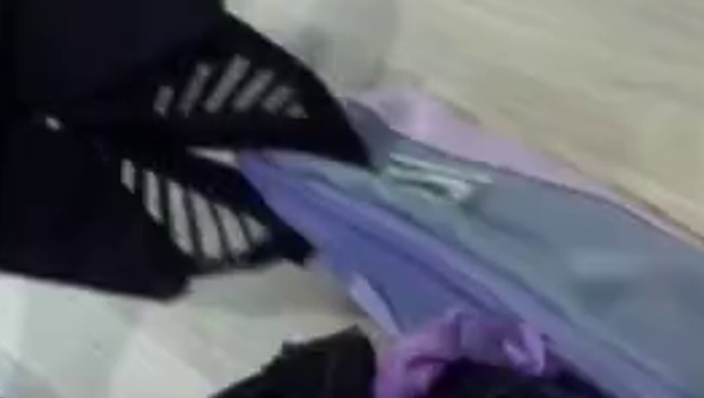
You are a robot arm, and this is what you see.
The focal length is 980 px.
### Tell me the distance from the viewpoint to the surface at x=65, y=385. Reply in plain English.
Measured from the camera, the surface at x=65, y=385 is 0.414 metres away.

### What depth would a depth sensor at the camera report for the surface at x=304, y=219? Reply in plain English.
The distance from the camera to the surface at x=304, y=219 comes out to 0.271 metres.

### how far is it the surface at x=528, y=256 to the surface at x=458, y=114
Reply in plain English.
A string stretched from the surface at x=528, y=256 to the surface at x=458, y=114 would measure 0.105 metres.

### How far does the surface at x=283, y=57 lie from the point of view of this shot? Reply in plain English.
The estimated depth of the surface at x=283, y=57 from the camera is 0.274 metres.

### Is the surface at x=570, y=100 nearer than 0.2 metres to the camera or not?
no

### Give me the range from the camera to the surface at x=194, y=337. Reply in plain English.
The estimated depth of the surface at x=194, y=337 from the camera is 0.384 metres.

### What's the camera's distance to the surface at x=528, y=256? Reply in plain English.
Seen from the camera, the surface at x=528, y=256 lies at a depth of 0.246 metres.

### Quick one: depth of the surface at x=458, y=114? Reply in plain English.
The range from the camera to the surface at x=458, y=114 is 0.342 metres.

